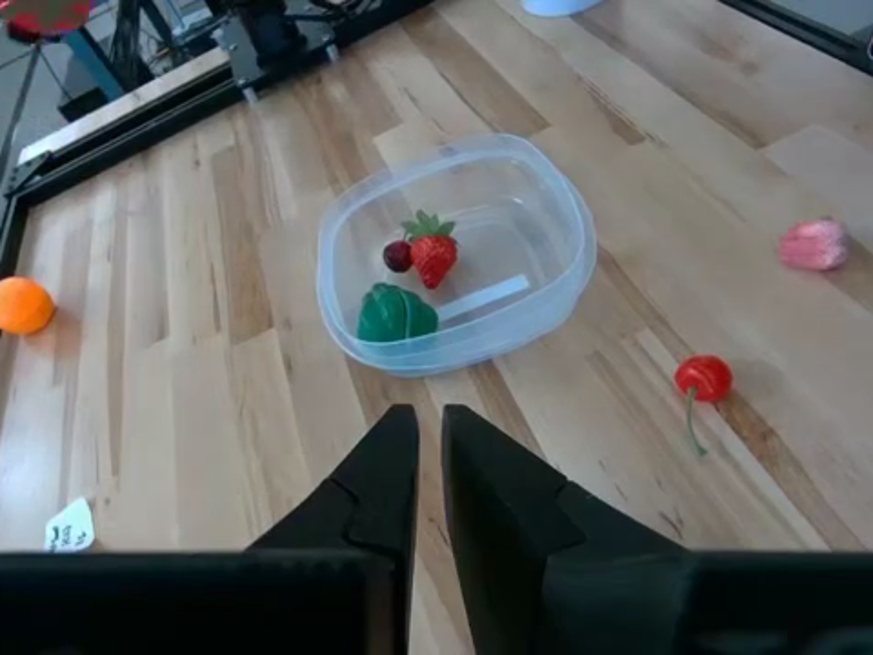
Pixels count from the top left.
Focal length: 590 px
(1) To move the red tomato @ (x=704, y=373) onto the spot of the green pepper @ (x=399, y=317) by the shortest path, which way does it go in the image, left or right?
Solution: left
(2) In which direction, rightward or leftward from the camera, would a sideways sweep of the strawberry @ (x=426, y=233) bring it into contact with the red tomato @ (x=704, y=373)?
Solution: rightward
(3) Which is nearer to bumping into the top border of the picture: the strawberry @ (x=426, y=233) or the red tomato @ (x=704, y=373)?
Solution: the strawberry
